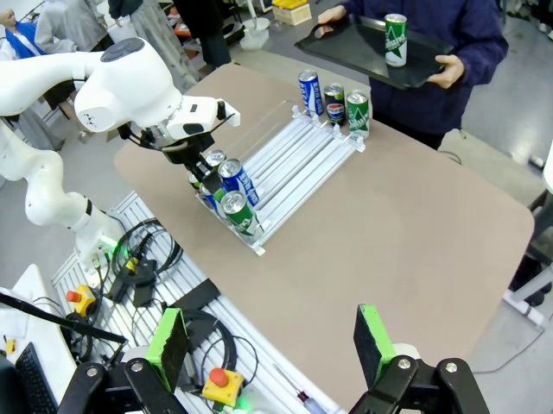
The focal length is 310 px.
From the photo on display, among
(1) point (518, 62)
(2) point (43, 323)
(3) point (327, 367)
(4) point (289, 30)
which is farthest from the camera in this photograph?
(4) point (289, 30)

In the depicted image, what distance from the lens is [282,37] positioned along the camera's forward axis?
2.856 metres

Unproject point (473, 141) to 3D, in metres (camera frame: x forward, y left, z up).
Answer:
(1.733, -1.274, 0.484)

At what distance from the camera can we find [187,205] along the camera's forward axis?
81.6cm

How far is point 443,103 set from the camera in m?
0.786

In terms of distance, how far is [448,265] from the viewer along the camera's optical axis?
1.877 ft

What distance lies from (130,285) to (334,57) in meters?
0.890

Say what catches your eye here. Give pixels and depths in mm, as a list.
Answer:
- green can (397, 39): 581 mm
- emergency button (220, 379): 615 mm
- black tray (346, 53): 710 mm

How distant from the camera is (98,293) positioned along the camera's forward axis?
902mm

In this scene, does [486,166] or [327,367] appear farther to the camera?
[486,166]

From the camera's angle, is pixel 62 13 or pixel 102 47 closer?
pixel 62 13

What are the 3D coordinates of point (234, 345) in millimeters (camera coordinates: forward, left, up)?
(739, 107, -327)

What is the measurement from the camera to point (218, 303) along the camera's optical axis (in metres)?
0.817

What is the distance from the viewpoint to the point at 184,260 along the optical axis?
0.912 m

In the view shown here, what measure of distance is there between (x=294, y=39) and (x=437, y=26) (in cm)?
251.3

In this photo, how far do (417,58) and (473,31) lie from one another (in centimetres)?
18.1

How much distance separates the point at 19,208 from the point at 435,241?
12.588ft

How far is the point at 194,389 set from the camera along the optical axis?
0.663 meters
